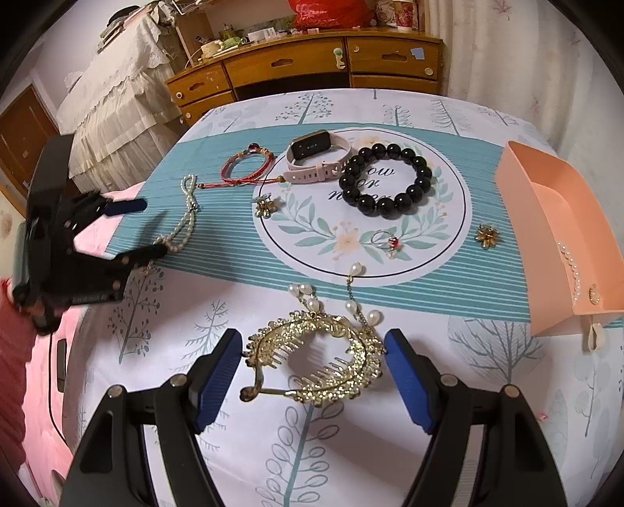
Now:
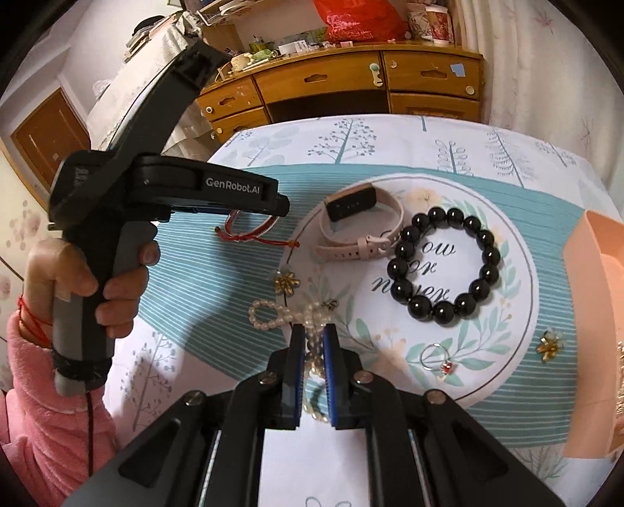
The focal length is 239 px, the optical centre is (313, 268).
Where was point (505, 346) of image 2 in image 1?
[444, 234]
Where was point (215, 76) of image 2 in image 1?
[185, 63]
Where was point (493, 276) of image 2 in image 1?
[426, 184]
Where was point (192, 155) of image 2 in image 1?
[161, 139]
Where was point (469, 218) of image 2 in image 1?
[405, 150]
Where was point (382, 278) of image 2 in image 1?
[336, 191]
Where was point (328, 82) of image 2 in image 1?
[293, 66]
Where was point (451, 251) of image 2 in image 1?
[391, 173]
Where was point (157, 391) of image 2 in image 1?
[145, 312]
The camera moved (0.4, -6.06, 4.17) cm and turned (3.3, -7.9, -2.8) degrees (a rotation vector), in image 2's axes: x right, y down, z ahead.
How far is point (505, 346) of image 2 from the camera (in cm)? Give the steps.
Match in image 1: (444, 234)
Lens distortion: too large to triangulate
Estimated depth: about 10.6 cm
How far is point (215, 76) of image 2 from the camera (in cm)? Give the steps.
Match in image 1: (185, 63)
Lens distortion: too large to triangulate
Estimated depth: about 86.7 cm
